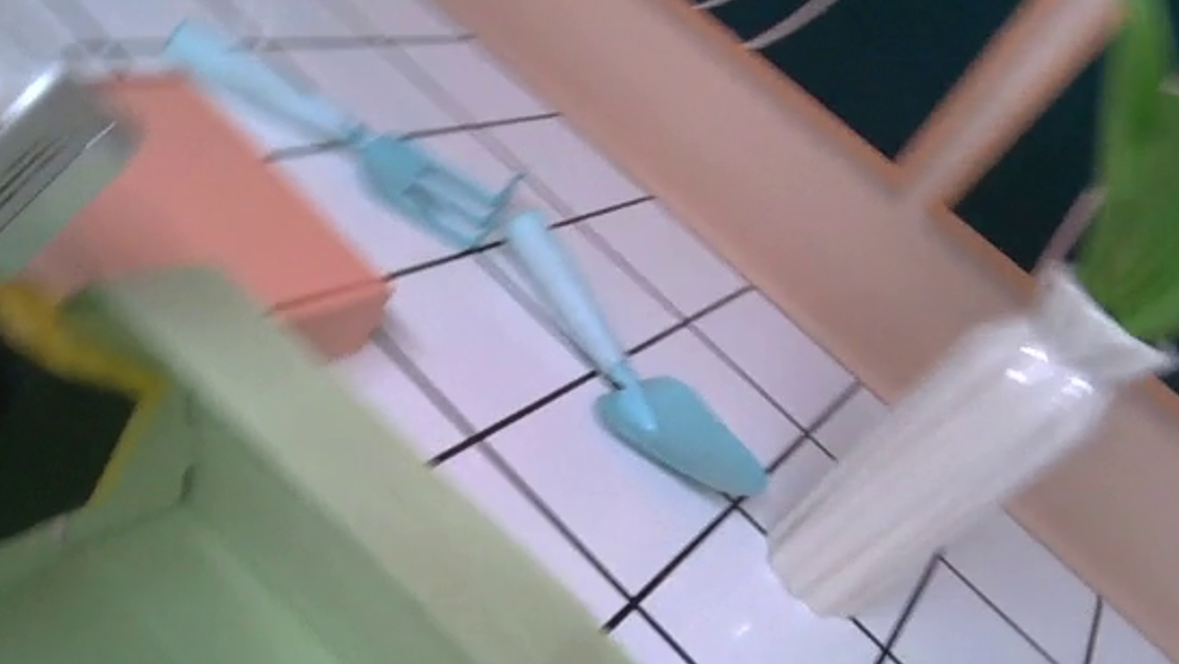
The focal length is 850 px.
Asked to hand over the right-hand one of the two as seen in the picture, which would you give, the vase or the teal trowel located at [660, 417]?
A: the vase
B: the teal trowel
A

If the photo is rotated 180 degrees, on which side of the vase does the teal trowel appear, left or right?
A: left
B: right
B

